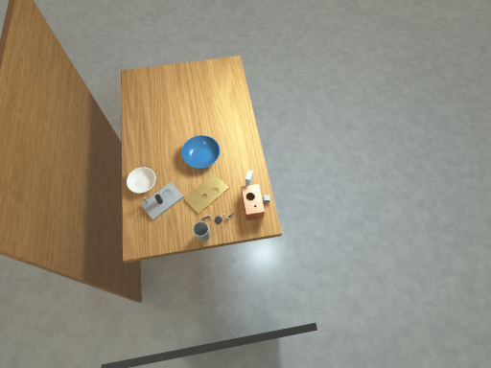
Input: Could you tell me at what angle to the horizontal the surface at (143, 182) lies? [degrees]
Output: 1
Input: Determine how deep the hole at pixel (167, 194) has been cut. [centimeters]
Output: 0.3
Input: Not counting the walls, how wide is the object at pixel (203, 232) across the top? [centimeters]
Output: 4.9
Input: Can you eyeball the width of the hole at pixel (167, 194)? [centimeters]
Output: 3.6
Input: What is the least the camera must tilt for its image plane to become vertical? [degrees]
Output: 64
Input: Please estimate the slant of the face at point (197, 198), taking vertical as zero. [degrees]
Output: 90
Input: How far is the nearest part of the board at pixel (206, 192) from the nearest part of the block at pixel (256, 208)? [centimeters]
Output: 5.1
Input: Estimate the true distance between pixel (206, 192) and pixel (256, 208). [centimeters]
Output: 21.3
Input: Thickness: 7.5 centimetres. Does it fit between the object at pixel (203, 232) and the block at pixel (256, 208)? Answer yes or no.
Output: Yes
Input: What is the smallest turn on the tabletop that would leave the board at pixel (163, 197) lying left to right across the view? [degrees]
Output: 42
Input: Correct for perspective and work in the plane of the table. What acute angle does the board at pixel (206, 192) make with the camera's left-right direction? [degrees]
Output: 44
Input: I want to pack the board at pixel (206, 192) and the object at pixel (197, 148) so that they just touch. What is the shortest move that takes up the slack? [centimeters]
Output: 3.4
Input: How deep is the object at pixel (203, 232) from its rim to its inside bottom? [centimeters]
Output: 7.6
